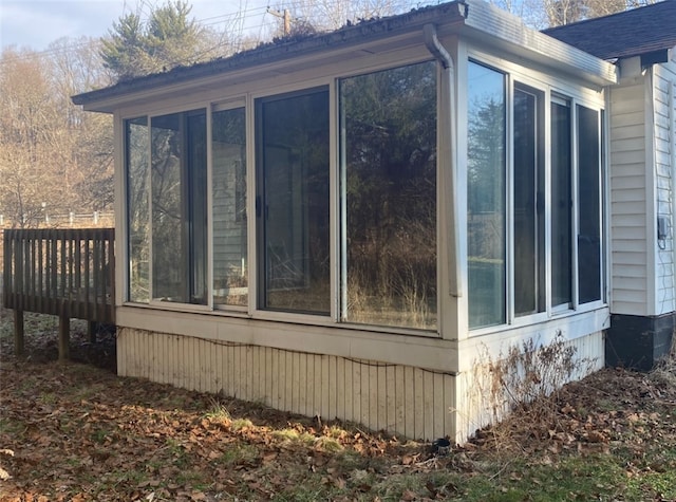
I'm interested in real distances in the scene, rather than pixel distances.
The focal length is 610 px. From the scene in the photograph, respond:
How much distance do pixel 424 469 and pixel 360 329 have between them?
114cm

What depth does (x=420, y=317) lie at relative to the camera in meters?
4.27

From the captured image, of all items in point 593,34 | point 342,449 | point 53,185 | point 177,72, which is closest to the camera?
point 342,449

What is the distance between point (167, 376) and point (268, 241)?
187 centimetres

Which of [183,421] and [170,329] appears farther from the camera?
[170,329]

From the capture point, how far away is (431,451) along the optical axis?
4.00m

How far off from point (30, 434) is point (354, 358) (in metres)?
2.48

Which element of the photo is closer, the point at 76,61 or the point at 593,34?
the point at 593,34

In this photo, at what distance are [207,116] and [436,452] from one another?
3532mm

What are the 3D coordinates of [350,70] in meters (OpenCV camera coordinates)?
(0.09, -1.35, 4.53)

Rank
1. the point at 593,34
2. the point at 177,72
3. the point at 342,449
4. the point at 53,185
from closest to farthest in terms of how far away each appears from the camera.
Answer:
the point at 342,449, the point at 177,72, the point at 593,34, the point at 53,185

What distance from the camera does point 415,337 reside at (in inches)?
165

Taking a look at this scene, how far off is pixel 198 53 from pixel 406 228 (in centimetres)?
1530

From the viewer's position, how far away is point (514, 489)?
3346 mm

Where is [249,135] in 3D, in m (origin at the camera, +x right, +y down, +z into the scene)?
(-0.76, -0.99, 5.21)

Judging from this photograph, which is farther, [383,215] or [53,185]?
[53,185]

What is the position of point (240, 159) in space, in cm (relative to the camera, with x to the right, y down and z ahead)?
(-86, -81, 536)

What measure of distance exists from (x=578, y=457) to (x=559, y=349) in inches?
56.1

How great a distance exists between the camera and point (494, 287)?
4477 mm

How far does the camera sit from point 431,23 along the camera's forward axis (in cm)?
372

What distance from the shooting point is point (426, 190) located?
4305 mm

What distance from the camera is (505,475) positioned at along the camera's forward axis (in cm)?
355

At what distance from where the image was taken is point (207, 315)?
5.53m
